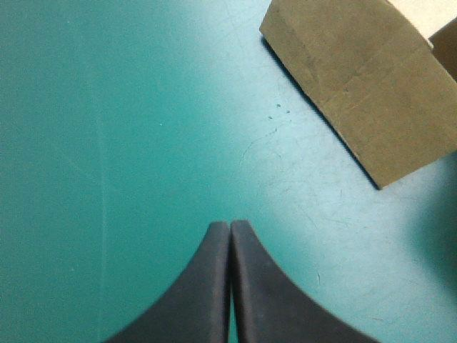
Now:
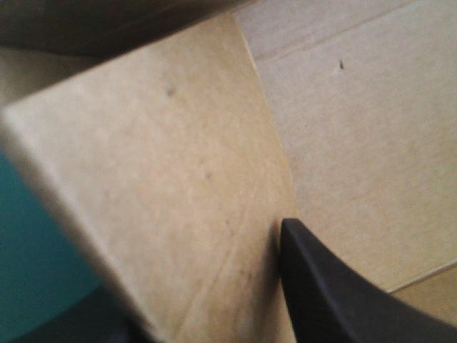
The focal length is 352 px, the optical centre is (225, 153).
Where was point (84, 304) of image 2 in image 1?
on the gripper
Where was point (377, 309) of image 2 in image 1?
on the gripper
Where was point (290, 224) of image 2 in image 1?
on the gripper
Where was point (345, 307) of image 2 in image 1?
on the gripper
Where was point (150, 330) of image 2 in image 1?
on the gripper
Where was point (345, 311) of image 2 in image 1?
on the gripper
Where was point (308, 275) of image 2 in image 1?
on the gripper
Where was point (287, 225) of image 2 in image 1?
on the gripper
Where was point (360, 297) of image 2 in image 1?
on the gripper
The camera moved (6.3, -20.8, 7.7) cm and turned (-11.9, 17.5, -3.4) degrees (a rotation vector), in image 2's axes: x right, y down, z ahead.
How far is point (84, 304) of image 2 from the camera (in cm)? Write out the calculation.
Match in image 1: it moves with the camera, so can't triangulate
Estimated depth ~ 7.3 cm
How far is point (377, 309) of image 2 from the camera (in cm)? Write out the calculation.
Match in image 1: it moves with the camera, so can't triangulate
Estimated depth ~ 6.7 cm
